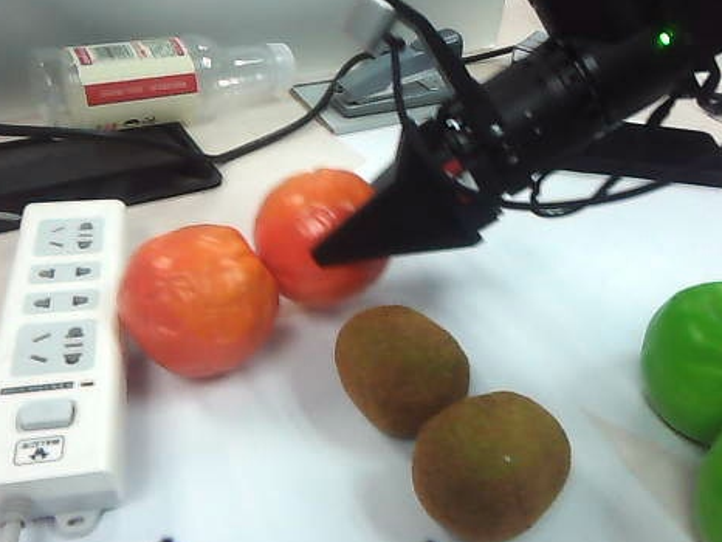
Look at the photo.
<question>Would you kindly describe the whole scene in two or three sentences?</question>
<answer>A black gripper with cables reaches in from the upper right over a white work surface holding several round fruits or vegetables. A white power strip lies along the left side. Behind them are a clear bottle on its side, a flat black object and some dark cables.</answer>
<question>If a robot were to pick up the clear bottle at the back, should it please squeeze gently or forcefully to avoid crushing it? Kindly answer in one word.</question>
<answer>Gently</answer>
<question>Depth ordering question: pixel 223,192 in front of the white power strip at 47,347 relative to the camera?</question>
<answer>no</answer>
<question>Pixel 473,14 or the plastic bottle at 160,67, which one's closer?</question>
<answer>plastic bottle at 160,67</answer>
<question>In this picture, how far from the camera is pixel 96,377 (meters)? Just the number.</question>
<answer>0.312</answer>
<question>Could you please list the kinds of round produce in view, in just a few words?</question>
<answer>Two orange-red fruits, two brown kiwi-like fruits, and green round items</answer>
<question>Where along the depth axis is pixel 93,237, counting from the camera (meters)? Just the number.</question>
<answer>0.388</answer>
